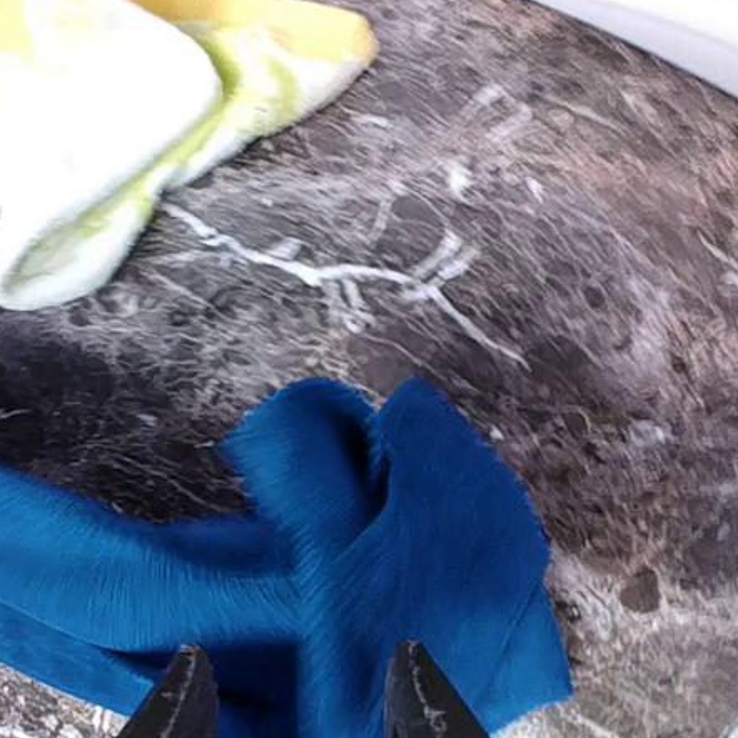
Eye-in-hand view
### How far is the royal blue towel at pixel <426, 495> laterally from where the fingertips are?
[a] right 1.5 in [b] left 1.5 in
a

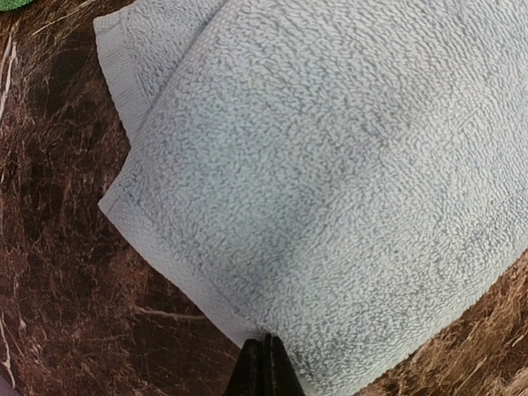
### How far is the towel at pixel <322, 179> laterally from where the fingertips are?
Right 0.7 in.

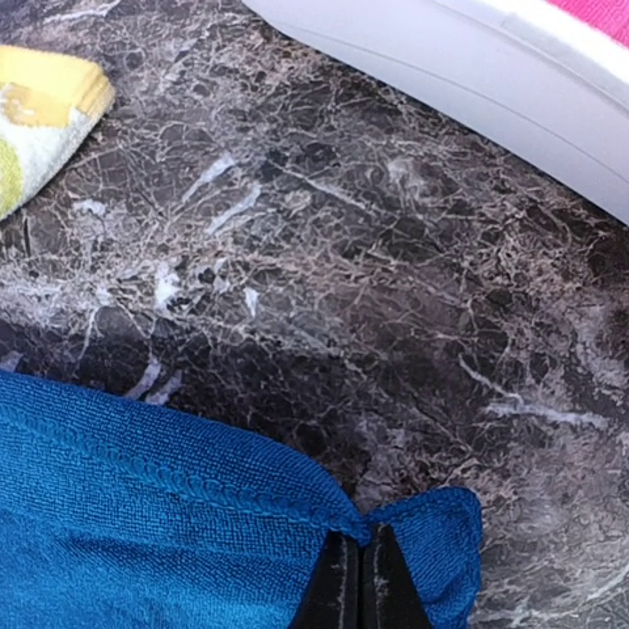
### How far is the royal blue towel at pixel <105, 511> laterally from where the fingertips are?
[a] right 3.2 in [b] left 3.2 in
b

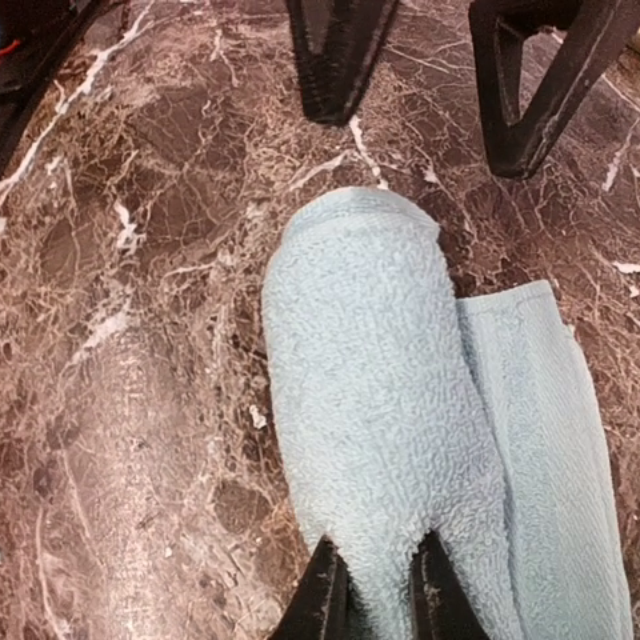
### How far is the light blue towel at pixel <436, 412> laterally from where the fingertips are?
Right 0.5 in.

